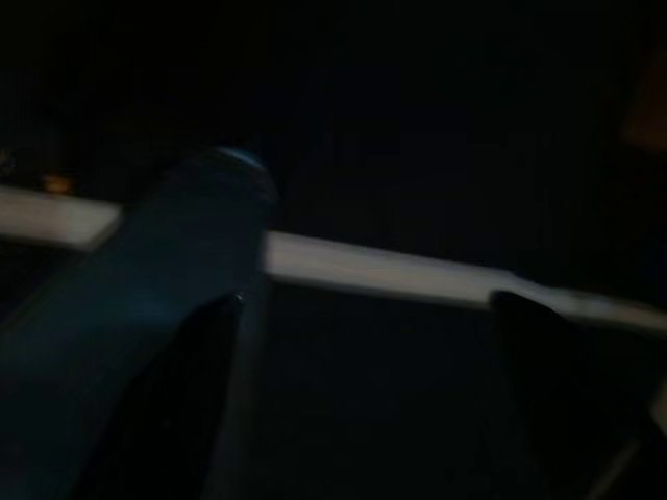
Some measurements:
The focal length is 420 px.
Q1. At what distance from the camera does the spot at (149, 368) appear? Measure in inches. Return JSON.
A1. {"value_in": 3.0}

